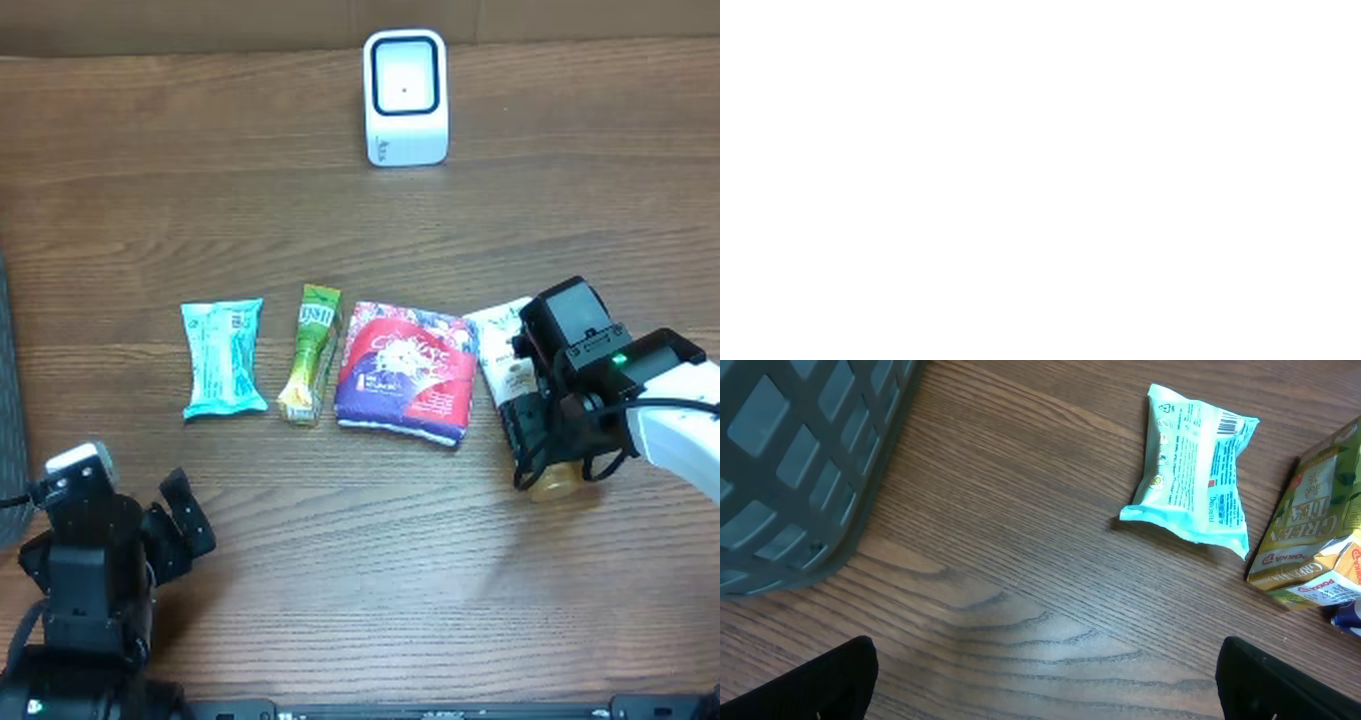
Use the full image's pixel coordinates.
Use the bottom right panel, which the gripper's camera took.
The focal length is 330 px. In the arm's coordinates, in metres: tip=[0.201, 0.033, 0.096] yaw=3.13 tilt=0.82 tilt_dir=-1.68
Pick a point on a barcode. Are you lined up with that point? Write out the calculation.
Barcode: at (1233, 424)
Spot straight below the gripper: (1019, 659)
Offset right in the image ≈ 0.151 m
Offset up in the image ≈ 0.166 m
Image right, in the arm's axes = (cos(yaw), sin(yaw)) = (cos(3.13), sin(3.13)) = (-1.000, 0.012)
Image up, in the arm's axes = (-sin(yaw), cos(yaw)) = (-0.012, -1.000)
Move = offset right * image right + offset up * image up = 0.151 * (-1.000, 0.012) + 0.166 * (-0.012, -1.000) = (-0.153, -0.164) m
Goal = tip + move = (0.201, 0.033) + (-0.153, -0.164) = (0.048, -0.131) m
Distance to move = sqrt((-0.153)^2 + (-0.164)^2) = 0.224 m
Lined up (within 0.02 m)? 0.224 >= 0.02, so no
